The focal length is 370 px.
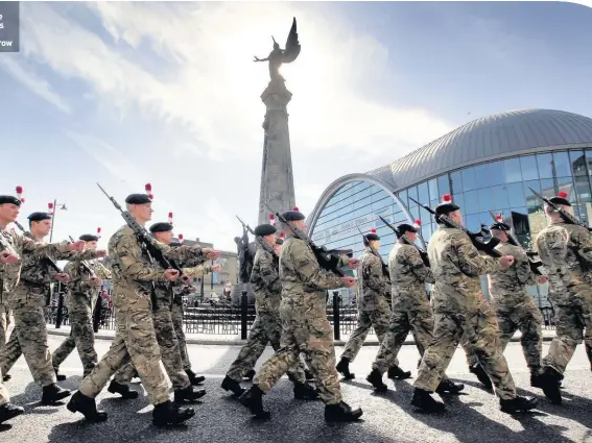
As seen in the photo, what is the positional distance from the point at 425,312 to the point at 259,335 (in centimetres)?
219

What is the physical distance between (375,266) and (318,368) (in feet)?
8.51

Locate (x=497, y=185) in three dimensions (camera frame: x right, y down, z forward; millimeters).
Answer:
(14165, -2590, 27690)

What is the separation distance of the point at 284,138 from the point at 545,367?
14714 millimetres

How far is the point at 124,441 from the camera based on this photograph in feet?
9.53

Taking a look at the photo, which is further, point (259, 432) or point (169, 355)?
point (169, 355)

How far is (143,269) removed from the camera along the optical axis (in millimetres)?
3529

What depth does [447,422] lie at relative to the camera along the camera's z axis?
11.6 feet

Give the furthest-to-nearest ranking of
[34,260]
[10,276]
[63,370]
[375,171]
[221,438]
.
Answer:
[375,171] > [63,370] > [34,260] > [10,276] > [221,438]

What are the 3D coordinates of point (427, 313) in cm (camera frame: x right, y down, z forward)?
(170, 120, 504)

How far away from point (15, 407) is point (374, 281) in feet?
15.1

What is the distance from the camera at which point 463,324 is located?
4.07 m

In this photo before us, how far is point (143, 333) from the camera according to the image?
346cm

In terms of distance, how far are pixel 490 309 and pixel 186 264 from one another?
3.57m

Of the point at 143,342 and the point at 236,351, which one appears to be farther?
the point at 236,351

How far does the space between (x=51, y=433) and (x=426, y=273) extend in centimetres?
457

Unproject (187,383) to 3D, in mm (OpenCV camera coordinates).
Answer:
(-1224, 1817, 4125)

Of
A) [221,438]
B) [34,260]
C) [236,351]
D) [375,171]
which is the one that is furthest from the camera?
[375,171]

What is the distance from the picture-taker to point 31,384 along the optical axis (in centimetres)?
478

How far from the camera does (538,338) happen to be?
16.3ft

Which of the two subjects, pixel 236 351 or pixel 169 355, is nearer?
pixel 169 355

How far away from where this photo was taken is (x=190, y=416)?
3.35 meters

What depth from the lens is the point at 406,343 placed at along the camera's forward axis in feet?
31.9
